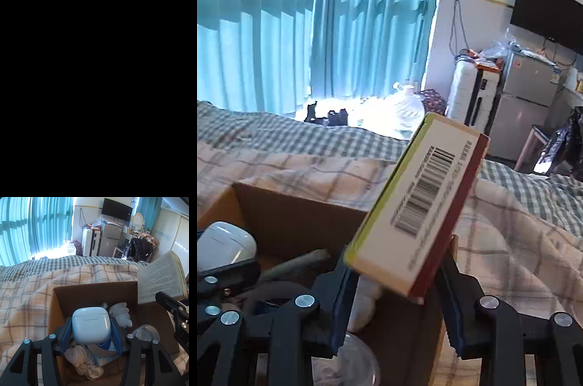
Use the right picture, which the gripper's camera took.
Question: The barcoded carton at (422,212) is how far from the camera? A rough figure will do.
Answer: Roughly 8 centimetres

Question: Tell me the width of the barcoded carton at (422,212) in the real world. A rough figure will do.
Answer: Roughly 3 centimetres

